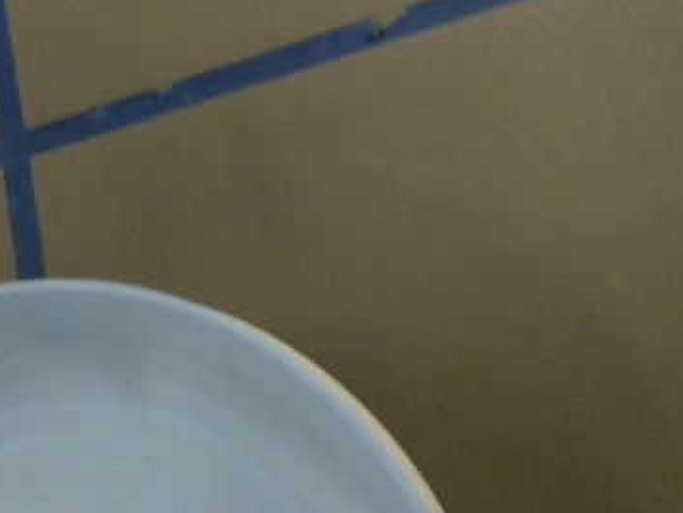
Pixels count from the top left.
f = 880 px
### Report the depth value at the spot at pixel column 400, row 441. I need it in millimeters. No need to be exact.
252

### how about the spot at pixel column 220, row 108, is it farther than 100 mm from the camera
Yes

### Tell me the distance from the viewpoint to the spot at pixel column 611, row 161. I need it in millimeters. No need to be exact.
255

